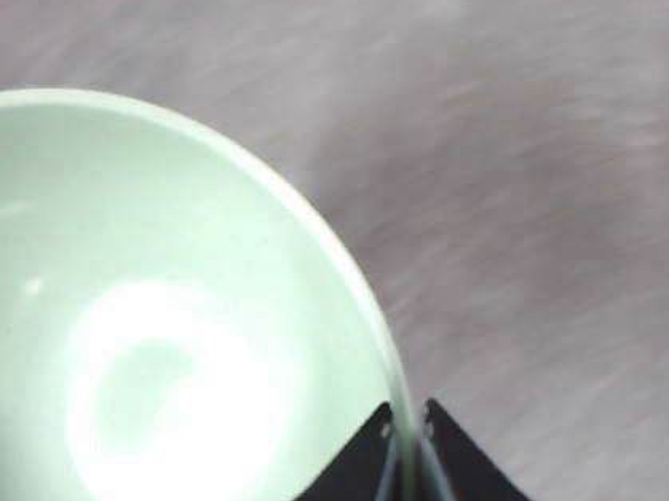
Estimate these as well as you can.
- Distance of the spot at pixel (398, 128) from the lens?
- 30.3 cm.
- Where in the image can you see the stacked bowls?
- This photo doesn't show any stacked bowls.
